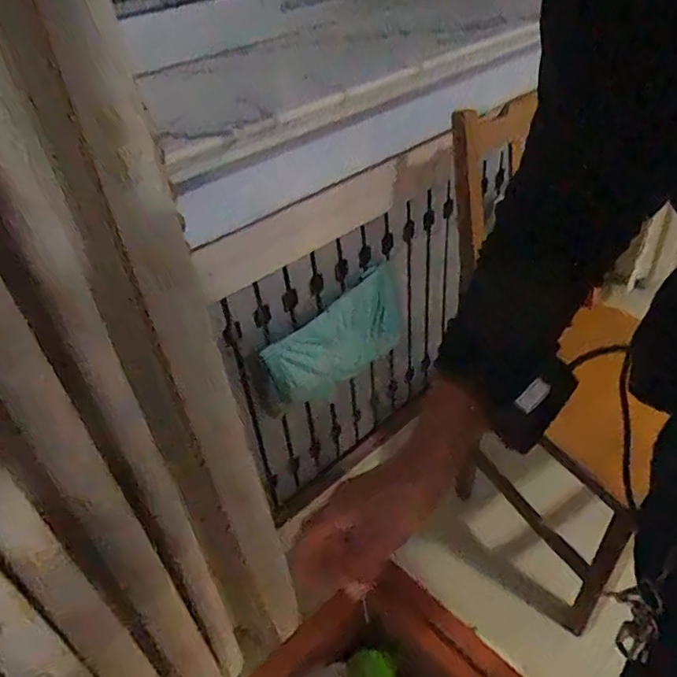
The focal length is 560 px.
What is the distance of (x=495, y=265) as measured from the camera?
1.405 ft

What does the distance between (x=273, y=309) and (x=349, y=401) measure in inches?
13.34

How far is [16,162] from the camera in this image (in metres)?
0.414

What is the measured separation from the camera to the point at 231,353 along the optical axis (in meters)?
0.909

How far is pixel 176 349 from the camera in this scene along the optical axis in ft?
2.739

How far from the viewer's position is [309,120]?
764 mm

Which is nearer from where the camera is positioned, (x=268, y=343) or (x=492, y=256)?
(x=492, y=256)

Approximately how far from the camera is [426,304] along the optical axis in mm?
1253

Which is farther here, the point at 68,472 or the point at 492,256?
the point at 68,472

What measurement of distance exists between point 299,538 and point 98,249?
71.9 centimetres

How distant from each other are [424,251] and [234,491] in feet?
1.964

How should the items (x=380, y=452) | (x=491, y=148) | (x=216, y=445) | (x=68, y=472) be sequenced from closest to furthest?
(x=68, y=472)
(x=491, y=148)
(x=216, y=445)
(x=380, y=452)

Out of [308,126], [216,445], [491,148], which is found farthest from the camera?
[216,445]

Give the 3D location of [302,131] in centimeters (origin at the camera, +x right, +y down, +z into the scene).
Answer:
(-4.9, -28.1, 76.8)

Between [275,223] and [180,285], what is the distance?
0.598 ft

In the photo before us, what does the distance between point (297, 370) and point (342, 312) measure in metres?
0.136

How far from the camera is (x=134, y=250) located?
2.179 feet

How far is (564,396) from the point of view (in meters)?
0.406

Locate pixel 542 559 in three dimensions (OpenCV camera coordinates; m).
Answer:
(0.421, 0.455, 1.162)

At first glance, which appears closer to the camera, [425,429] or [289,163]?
[289,163]

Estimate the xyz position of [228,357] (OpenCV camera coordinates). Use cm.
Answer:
(-17.8, 3.1, 91.2)

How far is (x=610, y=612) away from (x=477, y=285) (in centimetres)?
91.6

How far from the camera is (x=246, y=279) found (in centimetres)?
85.7
